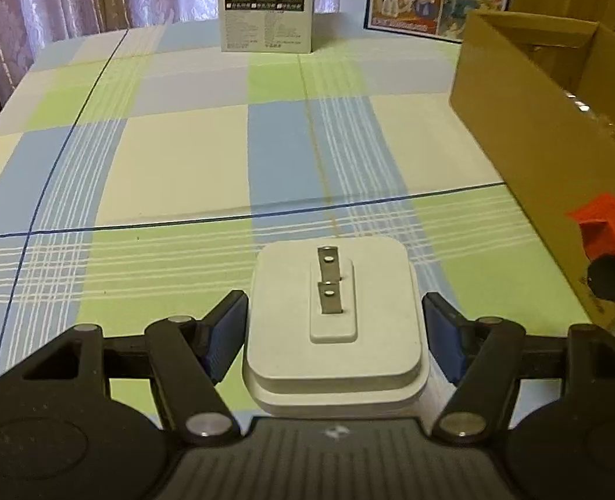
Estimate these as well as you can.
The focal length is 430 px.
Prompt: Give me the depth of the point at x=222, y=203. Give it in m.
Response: Approximately 0.381 meters.

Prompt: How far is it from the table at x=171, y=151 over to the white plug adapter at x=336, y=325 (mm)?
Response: Approximately 357 millimeters.

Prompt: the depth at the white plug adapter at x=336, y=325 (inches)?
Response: Approximately 4.9 inches.

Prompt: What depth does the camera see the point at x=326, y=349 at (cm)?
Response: Approximately 12.1 centimeters.

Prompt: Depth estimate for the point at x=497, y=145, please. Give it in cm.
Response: Approximately 40.0 centimeters.

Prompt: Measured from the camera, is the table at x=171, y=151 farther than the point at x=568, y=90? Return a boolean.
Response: False

